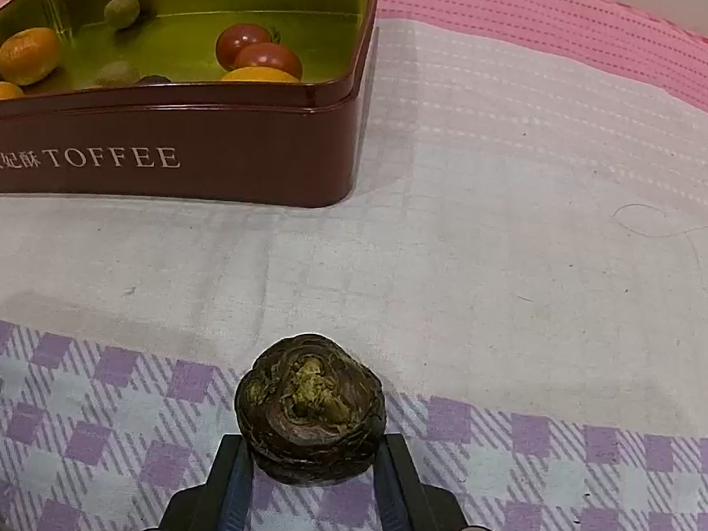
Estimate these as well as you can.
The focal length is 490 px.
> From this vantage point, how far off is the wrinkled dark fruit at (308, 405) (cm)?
11.2
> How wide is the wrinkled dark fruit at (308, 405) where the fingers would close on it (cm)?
3.8
